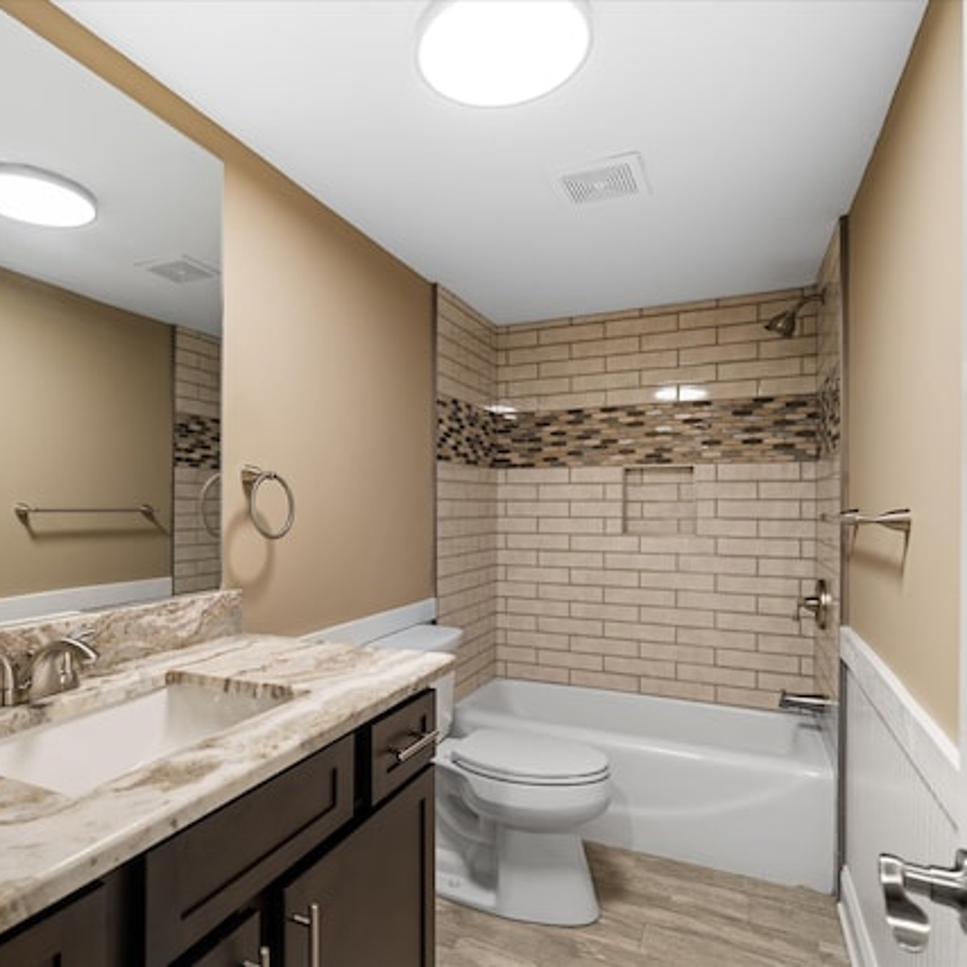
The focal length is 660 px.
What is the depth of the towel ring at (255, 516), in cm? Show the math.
Endpoints: (260, 468), (271, 541)
True size: about 20.9 cm
Size in pixels = sqrt((271 - 260)^2 + (541 - 468)^2) = 74 px
Depth = focal length * true size / size in pixels = 660 * 20.9 / 74 = 186.4 cm
